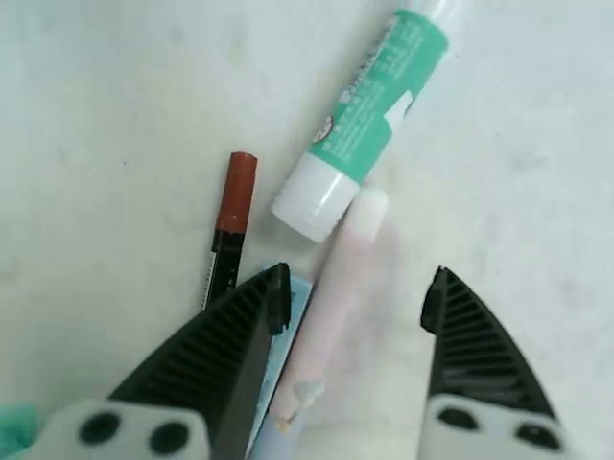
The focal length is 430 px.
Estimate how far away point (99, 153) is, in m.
0.164
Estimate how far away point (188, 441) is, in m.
0.071
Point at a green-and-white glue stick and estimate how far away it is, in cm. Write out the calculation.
Pixel: (369, 115)
Endpoints: (340, 93), (395, 128)
Size in the image = √((395 − 340)² + (128 − 93)²) = 65 px
True size ≈ 2.2 cm
Distance = focal length × true size ÷ size in the image = 430 × 2.2 ÷ 65 = 14.6 cm
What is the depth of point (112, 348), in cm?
16.2
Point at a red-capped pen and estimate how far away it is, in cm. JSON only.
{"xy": [230, 216], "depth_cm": 15.2}
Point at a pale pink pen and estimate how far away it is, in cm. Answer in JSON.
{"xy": [335, 297], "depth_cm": 14.9}
